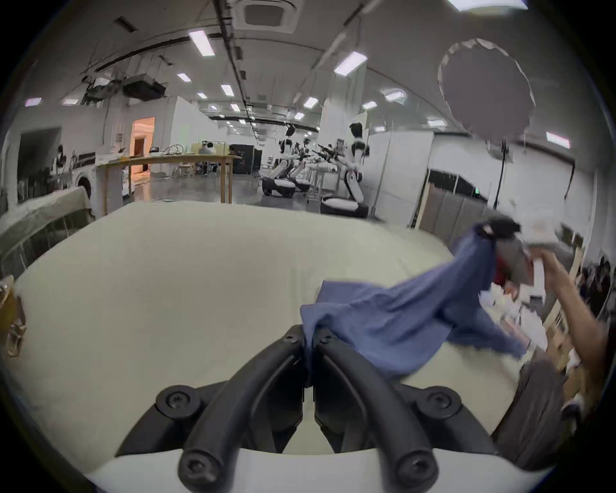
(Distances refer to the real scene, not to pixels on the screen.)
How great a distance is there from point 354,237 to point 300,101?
9.055 m

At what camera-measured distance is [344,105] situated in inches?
185.98

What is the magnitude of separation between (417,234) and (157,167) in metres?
7.635

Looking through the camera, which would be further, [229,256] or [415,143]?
[415,143]

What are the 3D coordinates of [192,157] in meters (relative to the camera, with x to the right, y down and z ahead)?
(-1.070, -0.828, 1.339)

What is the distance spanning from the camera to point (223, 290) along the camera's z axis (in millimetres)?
339

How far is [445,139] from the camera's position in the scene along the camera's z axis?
5158 millimetres

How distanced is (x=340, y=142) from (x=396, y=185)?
10.448 feet

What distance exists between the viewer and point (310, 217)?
98.9 cm

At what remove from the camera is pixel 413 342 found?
27.7 cm

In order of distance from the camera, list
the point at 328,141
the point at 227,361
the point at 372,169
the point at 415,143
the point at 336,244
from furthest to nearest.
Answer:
the point at 328,141 > the point at 372,169 > the point at 415,143 > the point at 336,244 > the point at 227,361

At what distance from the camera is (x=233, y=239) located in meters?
0.563

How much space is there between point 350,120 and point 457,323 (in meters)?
6.412

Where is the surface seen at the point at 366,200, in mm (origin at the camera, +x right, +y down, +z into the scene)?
(1257, -1000, 3728)

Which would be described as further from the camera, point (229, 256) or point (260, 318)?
point (229, 256)

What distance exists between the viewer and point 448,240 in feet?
3.157

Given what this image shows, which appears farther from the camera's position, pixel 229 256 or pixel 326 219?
pixel 326 219

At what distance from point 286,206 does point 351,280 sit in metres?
2.892

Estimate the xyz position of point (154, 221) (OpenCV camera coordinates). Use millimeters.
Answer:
(-637, -104, 576)

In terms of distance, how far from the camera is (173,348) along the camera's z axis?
0.193 meters

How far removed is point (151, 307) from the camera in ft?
0.792

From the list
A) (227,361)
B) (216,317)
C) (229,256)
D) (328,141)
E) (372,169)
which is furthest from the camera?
(328,141)

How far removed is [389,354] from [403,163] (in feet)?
10.773
